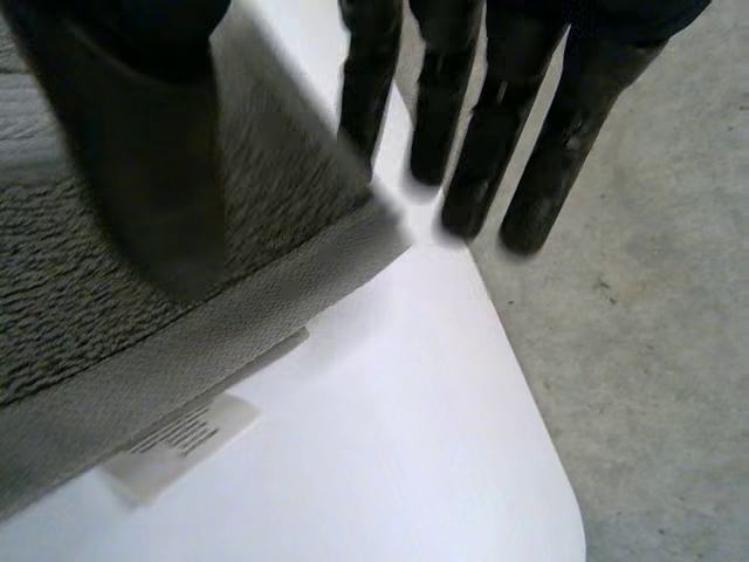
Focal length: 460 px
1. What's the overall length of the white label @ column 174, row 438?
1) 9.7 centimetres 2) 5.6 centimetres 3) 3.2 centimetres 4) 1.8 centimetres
2)
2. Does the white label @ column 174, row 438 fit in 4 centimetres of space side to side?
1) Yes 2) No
1)
